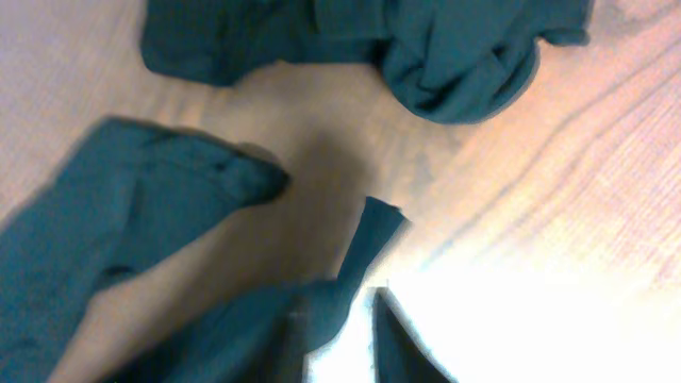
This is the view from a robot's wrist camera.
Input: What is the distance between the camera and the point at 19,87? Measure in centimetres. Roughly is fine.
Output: Around 31 centimetres.
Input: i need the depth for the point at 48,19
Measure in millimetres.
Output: 304 millimetres, roughly.
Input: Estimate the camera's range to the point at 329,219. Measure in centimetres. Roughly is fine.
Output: About 29 centimetres from the camera.
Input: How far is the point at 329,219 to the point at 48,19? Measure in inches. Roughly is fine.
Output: My estimate is 12 inches.
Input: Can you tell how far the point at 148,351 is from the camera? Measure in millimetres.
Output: 295 millimetres from the camera.
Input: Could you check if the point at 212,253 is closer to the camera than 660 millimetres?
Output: yes
